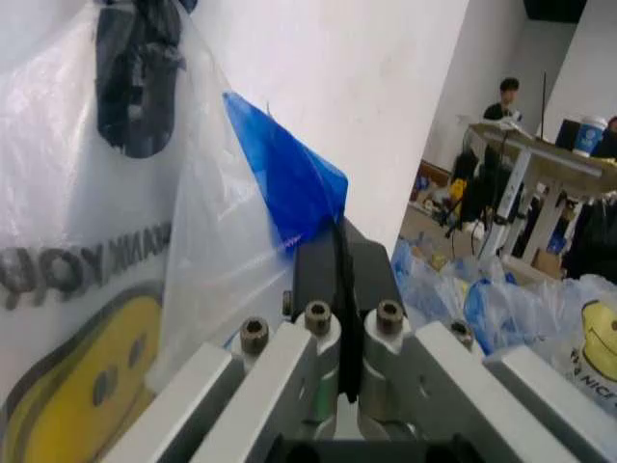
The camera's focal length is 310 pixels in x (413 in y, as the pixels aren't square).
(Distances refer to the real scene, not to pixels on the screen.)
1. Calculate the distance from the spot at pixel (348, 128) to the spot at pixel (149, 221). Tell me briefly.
roughly 10.3 inches
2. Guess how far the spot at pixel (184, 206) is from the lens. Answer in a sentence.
The depth is 9.7 inches.
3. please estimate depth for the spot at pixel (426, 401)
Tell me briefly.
Depth: 2.7 inches.
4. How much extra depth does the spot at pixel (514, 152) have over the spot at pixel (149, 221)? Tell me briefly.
By about 53.1 inches.
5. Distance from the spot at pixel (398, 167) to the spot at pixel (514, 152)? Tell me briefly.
roughly 54.7 inches
